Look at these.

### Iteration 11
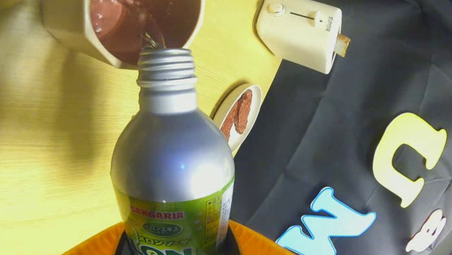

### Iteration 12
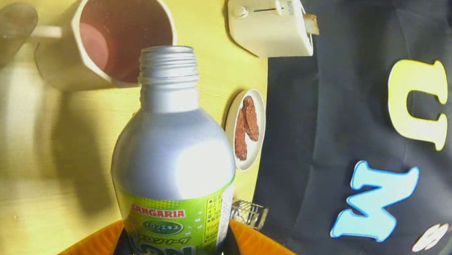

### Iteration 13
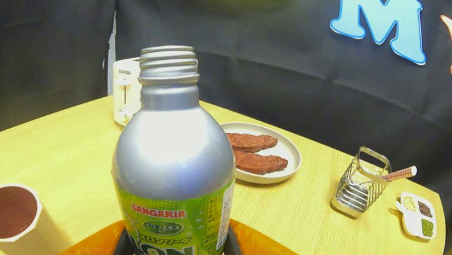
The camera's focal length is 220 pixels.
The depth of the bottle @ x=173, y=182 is 0.080 m.
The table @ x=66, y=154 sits 0.352 m from the camera.
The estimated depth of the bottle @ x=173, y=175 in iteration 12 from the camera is 0.081 m.
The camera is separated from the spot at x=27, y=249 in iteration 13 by 0.100 m.
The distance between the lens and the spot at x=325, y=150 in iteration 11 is 0.693 m.
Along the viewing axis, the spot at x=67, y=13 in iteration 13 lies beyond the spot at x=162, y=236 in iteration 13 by 0.544 m.
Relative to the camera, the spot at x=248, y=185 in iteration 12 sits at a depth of 0.635 m.
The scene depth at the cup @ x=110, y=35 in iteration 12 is 0.201 m.
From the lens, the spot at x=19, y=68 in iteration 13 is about 0.544 m away.
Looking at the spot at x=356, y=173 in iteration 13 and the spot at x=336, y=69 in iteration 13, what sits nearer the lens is the spot at x=356, y=173 in iteration 13.
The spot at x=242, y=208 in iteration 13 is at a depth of 0.303 m.
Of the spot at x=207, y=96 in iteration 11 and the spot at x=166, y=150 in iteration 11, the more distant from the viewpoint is the spot at x=207, y=96 in iteration 11.
